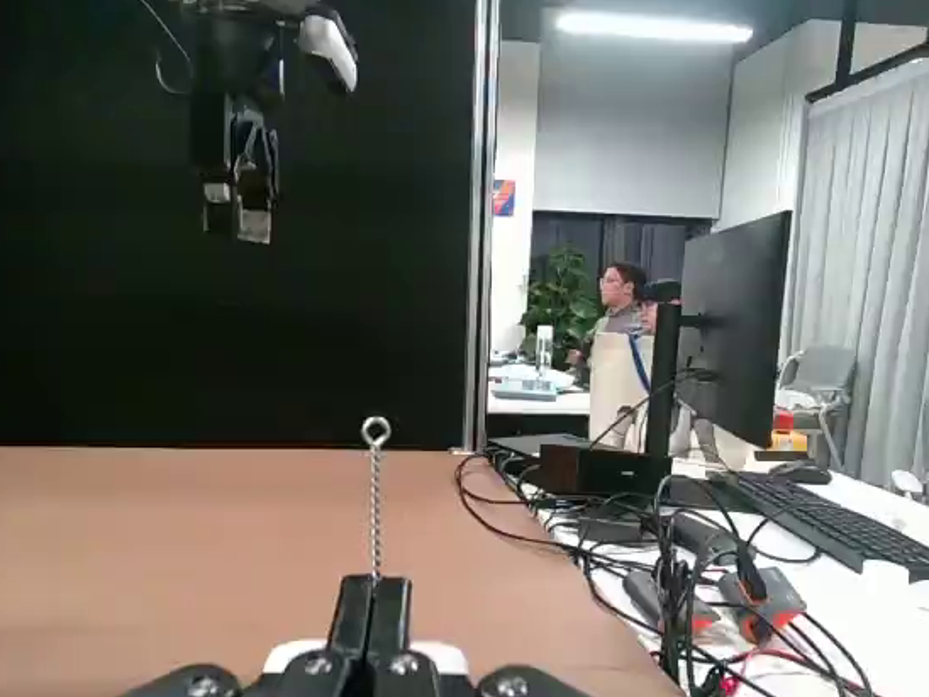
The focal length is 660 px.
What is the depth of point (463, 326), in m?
1.34
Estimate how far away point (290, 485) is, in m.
1.10
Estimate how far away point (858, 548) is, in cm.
84.1
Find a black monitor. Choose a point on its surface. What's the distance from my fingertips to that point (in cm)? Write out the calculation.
Where the fingertips would meet: pixel (379, 609), depth ≈ 15.6 cm
Black monitor: pixel (736, 267), depth ≈ 100.0 cm
Forward = object depth - fingertip depth = 100.0 - 15.6 = 84.4 cm
Right of the fingertips ≈ 49.9 cm
Down from the fingertips ≈ -22.6 cm
Distance = sqrt(forward^2 + right^2 + down^2) = sqrt(84.4^2 + 49.9^2 + (-22.6)^2) = 100.6 cm
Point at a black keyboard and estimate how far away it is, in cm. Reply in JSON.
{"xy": [851, 538], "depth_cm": 87.5}
